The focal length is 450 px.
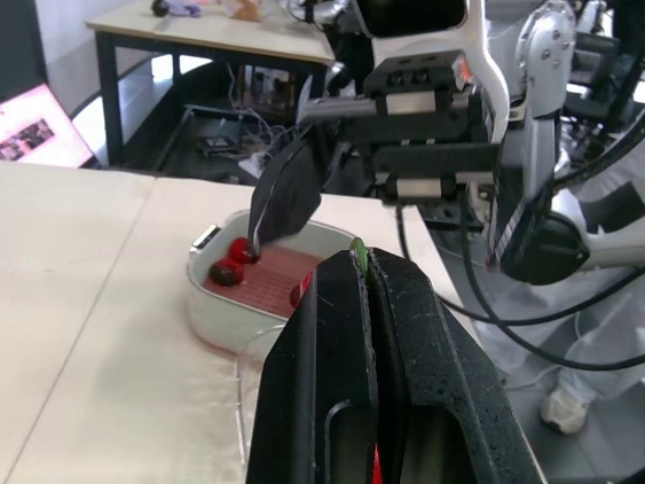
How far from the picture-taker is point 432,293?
7.6 cm

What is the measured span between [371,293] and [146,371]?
0.346 metres

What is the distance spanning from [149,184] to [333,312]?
61.0 cm

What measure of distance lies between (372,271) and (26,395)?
0.365 meters

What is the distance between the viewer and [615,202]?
0.321 meters

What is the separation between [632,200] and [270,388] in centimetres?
34.0

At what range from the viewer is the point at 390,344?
6.4cm

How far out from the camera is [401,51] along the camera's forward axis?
167 mm

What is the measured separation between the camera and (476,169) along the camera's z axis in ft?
0.561

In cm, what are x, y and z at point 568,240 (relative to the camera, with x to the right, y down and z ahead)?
(16.9, -0.1, 30.8)

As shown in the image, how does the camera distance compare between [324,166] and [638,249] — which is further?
[638,249]

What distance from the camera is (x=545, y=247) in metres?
0.313

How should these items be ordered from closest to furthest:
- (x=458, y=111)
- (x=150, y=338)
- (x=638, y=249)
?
1. (x=458, y=111)
2. (x=638, y=249)
3. (x=150, y=338)

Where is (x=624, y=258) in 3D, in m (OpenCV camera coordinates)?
(0.212, 0.012, 0.314)

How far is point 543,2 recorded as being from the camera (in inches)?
9.91

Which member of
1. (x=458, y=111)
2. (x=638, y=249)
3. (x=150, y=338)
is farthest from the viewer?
(x=150, y=338)

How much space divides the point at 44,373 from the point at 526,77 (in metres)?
0.405

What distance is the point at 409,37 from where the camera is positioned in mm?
164

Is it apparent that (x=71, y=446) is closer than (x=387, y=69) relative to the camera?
No

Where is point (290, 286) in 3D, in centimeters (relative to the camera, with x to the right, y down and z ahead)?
(-3.1, 4.2, 43.9)

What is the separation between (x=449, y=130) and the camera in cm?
16.6

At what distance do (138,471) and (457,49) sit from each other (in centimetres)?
32.0

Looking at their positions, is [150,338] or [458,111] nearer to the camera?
[458,111]
